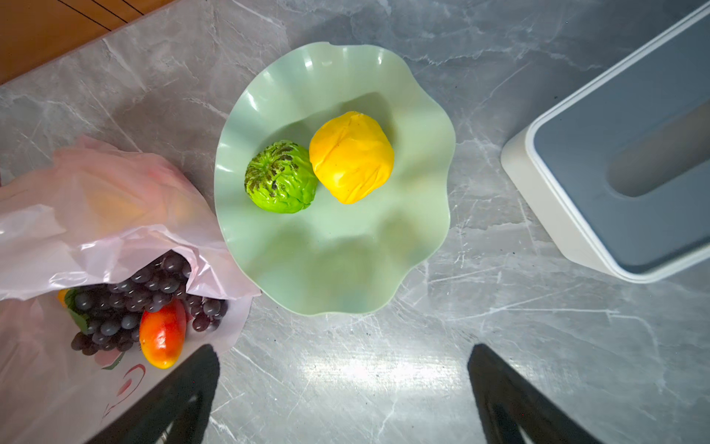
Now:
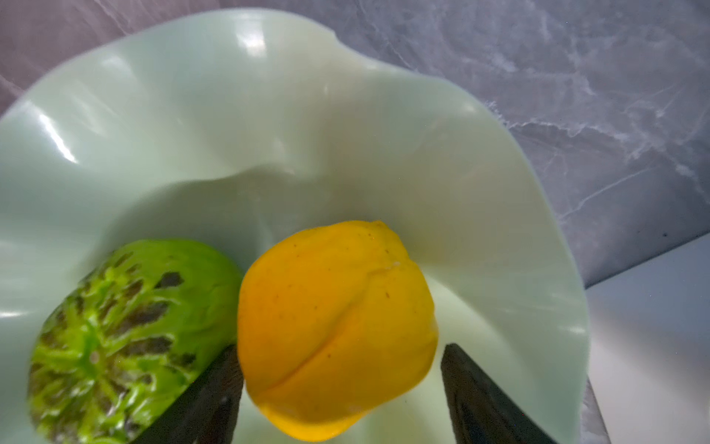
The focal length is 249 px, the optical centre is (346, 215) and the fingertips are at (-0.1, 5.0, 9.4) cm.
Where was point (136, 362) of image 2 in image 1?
[282, 162]
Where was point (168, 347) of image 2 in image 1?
[291, 159]
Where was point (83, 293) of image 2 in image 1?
[263, 152]
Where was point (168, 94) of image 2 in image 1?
[284, 83]
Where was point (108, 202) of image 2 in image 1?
[266, 131]
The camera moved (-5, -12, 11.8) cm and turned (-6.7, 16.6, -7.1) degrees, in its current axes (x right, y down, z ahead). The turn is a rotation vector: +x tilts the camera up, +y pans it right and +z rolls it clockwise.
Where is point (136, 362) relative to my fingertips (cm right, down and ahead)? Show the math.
In image 1: (282, 162)
Lens distortion: small
Without the rotation = (282, 162) rotated by (6.7, -16.6, 7.1) degrees = (203, 108)
Disparity in y = 108 - 362 = -254 px
Pixels from centre = 108 - 215 = -107 px
Depth = (focal length * move down - pixels from centre * move ahead) / disparity = (249 * (-12) - (-107) * 11.8) / (-254) = (-2988 - (-1262.6)) / (-254) = -1725.4 / (-254) = 6.8 cm
Right of the camera: about -5.7 cm
Down from the camera: about 3.8 cm
From the fingertips = (right, down, depth) - fingertips = (-5.7, 3.8, 6.8) - (-0.1, 5.0, 9.4) = (-5.6, -1.2, -2.6) cm
Between the fingers? no
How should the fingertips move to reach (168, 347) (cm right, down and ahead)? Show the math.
In image 1: (291, 159)
Lens distortion: small
Without the rotation = (291, 159) rotated by (6.7, -16.6, 7.1) degrees = (215, 106)
Disparity in y = 106 - 347 = -241 px
Pixels from centre = 106 - 215 = -109 px
Depth = (focal length * move down - pixels from centre * move ahead) / disparity = (249 * (-12) - (-109) * 11.8) / (-241) = (-2988 - (-1286.2)) / (-241) = -1701.8 / (-241) = 7.1 cm
Right of the camera: about -5.0 cm
Down from the camera: about 3.5 cm
From the fingertips = (right, down, depth) - fingertips = (-5.0, 3.5, 7.1) - (-0.1, 5.0, 9.4) = (-4.9, -1.5, -2.3) cm
Between the fingers? no
